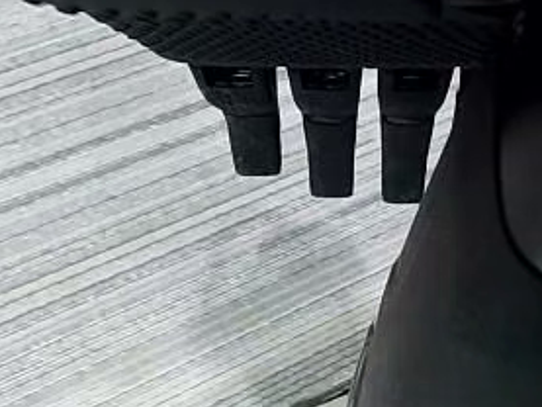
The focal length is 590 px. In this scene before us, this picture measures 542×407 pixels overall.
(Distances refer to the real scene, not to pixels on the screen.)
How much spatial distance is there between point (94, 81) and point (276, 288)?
0.270 metres

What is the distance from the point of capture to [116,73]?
2.028 ft

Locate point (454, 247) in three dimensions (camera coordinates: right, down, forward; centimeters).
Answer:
(2.3, 0.6, 7.1)

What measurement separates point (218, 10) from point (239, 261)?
520 millimetres

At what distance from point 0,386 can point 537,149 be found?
1.967ft

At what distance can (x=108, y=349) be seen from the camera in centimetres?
57.8

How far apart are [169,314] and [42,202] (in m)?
0.158

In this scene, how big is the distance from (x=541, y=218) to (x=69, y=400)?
1.887 feet

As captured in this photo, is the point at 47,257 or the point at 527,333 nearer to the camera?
the point at 527,333

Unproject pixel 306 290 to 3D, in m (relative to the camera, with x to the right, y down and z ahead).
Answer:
(0.035, 0.083, 0.576)

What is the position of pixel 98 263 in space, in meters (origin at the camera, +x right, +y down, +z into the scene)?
(-0.154, 0.053, 0.591)

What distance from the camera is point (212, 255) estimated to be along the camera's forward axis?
586 mm

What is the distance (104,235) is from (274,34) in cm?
54.3

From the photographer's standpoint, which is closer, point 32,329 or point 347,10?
point 347,10

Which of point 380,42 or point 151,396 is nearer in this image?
point 380,42

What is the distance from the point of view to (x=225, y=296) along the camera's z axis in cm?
58.0

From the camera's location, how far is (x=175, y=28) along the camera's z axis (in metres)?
0.076

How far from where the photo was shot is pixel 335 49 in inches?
3.06

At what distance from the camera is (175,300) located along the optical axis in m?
0.582

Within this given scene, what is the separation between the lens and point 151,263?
1.931 feet

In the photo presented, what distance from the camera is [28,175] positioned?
1.995ft
